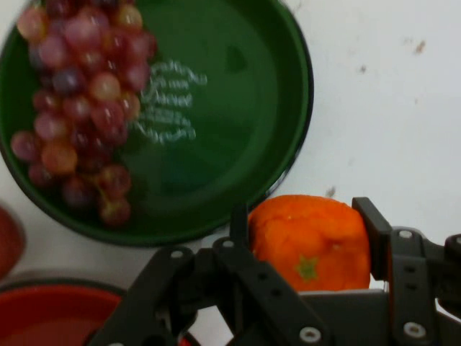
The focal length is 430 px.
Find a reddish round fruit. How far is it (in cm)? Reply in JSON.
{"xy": [60, 158], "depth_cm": 27.6}
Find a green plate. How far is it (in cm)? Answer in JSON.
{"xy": [217, 137], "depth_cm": 32.3}
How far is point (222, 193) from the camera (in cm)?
31.5
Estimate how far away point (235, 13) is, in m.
0.334
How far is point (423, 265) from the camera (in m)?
0.118
